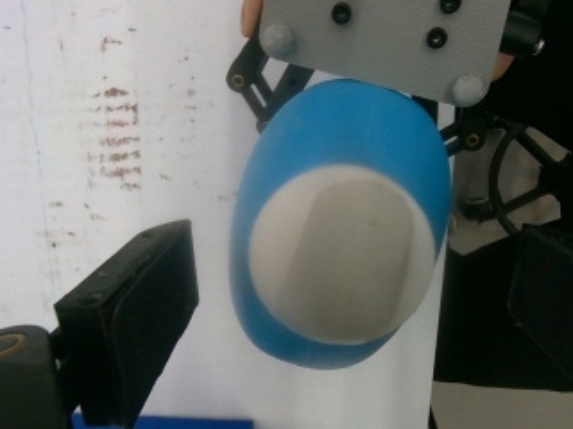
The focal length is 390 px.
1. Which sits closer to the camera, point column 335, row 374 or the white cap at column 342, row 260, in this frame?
white cap at column 342, row 260
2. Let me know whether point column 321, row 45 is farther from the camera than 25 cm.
No
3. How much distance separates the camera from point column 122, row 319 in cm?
6.7
